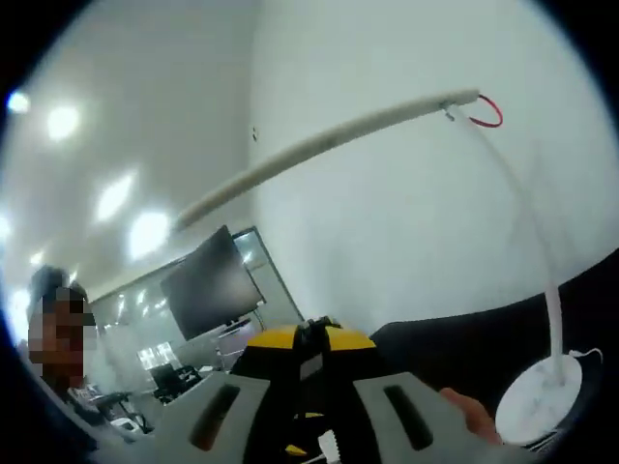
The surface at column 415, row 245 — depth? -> about 58.5 centimeters
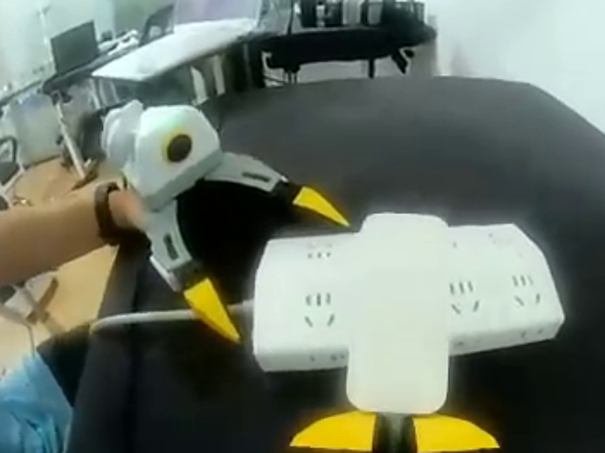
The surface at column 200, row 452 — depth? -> about 18.3 centimeters
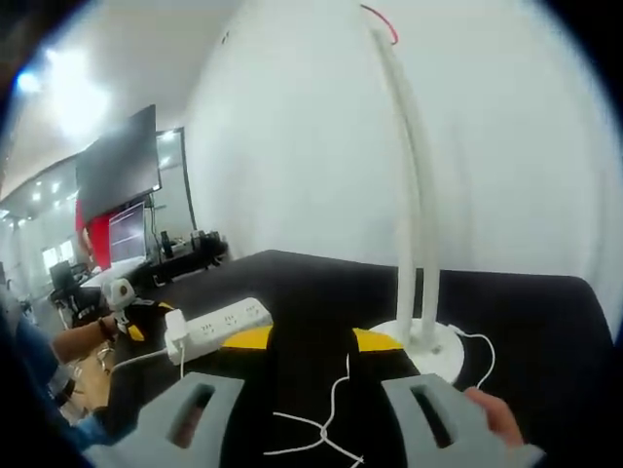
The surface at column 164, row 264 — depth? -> about 118.8 centimeters
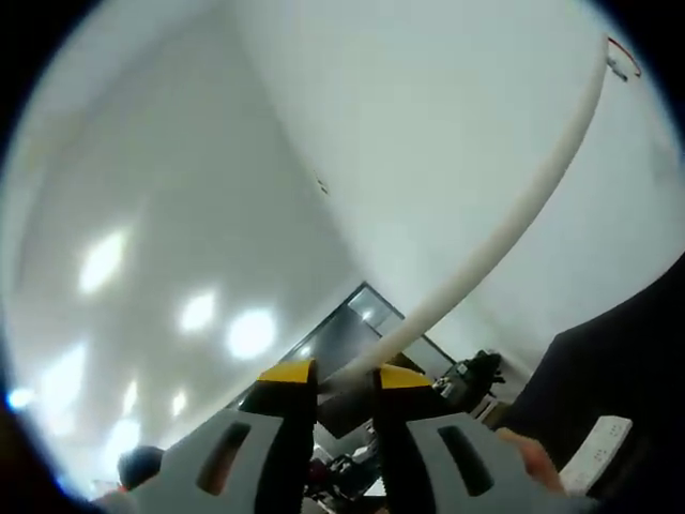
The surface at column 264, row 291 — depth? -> about 201.4 centimeters
